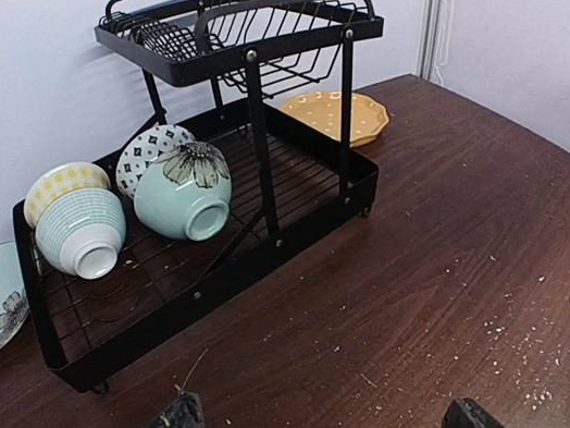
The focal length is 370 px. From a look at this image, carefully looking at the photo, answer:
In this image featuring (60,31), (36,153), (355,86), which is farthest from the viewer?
(355,86)

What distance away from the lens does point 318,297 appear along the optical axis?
0.370 metres

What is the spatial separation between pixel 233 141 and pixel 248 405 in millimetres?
417

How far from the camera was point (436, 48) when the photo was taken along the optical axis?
778 millimetres

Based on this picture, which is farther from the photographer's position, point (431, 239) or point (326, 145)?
point (326, 145)

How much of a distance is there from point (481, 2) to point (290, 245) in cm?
69.3

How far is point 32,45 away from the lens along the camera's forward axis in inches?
14.41

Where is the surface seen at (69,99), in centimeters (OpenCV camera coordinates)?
(-30.3, -16.0, 43.7)

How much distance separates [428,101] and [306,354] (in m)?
0.592

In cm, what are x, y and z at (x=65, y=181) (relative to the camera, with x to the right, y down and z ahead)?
(-25.2, -4.0, 37.0)

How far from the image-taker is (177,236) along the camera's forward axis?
0.380m

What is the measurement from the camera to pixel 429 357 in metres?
0.308

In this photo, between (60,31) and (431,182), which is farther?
(431,182)

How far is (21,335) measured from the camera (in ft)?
1.134

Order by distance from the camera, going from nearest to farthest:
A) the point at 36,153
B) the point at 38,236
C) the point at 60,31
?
the point at 38,236 < the point at 60,31 < the point at 36,153

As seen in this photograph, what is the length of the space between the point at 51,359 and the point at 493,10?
3.050ft

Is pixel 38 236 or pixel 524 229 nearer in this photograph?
pixel 38 236

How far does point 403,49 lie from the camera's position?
2.518 ft

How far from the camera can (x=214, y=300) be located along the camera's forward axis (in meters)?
0.341

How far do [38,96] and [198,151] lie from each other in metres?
0.268

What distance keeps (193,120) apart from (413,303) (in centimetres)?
40.8

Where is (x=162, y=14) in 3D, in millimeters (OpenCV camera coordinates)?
(-159, -251, 402)

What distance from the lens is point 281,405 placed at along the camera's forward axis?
0.288 meters
